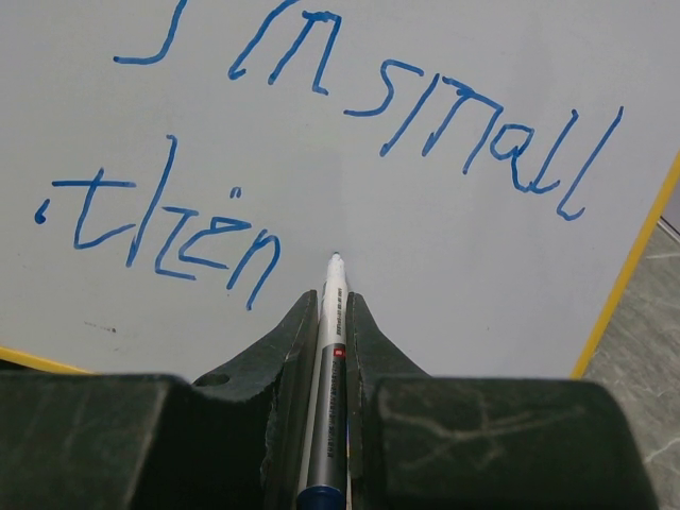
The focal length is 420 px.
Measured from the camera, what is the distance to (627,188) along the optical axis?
0.693ft

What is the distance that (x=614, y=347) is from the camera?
34.0cm

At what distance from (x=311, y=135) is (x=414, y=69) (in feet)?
0.18

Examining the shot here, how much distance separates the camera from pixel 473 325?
0.707ft

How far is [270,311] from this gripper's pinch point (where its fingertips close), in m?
0.07

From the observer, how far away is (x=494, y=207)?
20.6 cm

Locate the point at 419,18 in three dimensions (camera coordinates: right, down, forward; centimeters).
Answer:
(3.2, -10.6, 18.8)

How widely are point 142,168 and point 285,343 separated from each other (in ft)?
0.43

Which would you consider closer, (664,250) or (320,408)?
(320,408)

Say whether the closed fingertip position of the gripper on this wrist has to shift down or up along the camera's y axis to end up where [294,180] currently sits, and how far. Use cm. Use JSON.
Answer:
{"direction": "up", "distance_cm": 5.3}

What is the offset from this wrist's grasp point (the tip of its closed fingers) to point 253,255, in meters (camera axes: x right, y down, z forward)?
(-0.040, -0.018, 0.050)

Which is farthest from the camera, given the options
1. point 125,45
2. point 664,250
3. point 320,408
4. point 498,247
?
point 664,250

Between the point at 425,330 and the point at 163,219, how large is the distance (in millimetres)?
138

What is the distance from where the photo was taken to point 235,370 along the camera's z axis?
0.273 feet

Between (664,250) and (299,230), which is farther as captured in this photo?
(664,250)

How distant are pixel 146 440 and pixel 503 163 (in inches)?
7.95

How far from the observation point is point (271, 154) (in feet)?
0.63

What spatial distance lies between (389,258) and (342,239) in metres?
0.03

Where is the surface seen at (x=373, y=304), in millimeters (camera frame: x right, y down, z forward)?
(12, 25, 208)

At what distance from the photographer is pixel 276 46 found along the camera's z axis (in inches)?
7.26

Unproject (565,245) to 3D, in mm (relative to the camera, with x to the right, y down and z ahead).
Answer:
(111, -4, 213)

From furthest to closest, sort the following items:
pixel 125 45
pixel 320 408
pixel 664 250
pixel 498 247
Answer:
1. pixel 664 250
2. pixel 498 247
3. pixel 125 45
4. pixel 320 408

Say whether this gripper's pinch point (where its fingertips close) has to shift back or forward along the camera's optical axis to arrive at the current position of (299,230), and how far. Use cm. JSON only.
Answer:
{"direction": "forward", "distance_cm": 5.0}

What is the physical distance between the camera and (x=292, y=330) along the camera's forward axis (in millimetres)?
108

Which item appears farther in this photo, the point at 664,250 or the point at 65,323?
the point at 664,250

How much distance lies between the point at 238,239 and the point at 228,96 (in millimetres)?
65

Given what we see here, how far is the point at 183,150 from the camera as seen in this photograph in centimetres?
18.8
